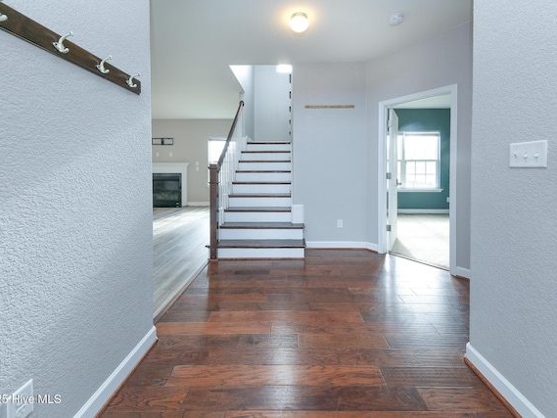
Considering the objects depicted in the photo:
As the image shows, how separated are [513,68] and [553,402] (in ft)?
4.12

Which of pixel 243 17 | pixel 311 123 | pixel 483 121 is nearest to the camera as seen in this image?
pixel 483 121

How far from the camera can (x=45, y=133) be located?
101cm

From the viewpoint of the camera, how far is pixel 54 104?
105cm

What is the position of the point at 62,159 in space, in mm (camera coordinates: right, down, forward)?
(-726, -168, 1090)

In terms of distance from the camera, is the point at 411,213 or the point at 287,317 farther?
the point at 411,213

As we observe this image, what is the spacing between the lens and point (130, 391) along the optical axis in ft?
4.74

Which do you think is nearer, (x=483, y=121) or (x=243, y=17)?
(x=483, y=121)

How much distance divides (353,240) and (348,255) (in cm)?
39

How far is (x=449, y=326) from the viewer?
79.2 inches

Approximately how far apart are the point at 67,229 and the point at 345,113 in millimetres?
3677

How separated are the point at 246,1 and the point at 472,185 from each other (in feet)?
7.64

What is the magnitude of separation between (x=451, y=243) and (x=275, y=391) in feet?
8.26

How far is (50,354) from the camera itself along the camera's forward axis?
1044 mm

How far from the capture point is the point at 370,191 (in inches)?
161

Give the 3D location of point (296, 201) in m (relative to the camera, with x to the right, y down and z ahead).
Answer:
(0.24, -0.11, 4.27)

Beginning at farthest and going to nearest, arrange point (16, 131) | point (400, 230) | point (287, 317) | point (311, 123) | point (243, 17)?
point (400, 230) → point (311, 123) → point (243, 17) → point (287, 317) → point (16, 131)

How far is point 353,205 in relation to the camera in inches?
165

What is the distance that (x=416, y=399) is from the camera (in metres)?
1.36

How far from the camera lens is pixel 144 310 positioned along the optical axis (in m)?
1.75

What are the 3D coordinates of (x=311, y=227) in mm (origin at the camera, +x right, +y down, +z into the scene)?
(448, 248, 4265)

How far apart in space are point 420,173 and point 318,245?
5.03 meters

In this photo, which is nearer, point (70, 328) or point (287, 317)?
point (70, 328)
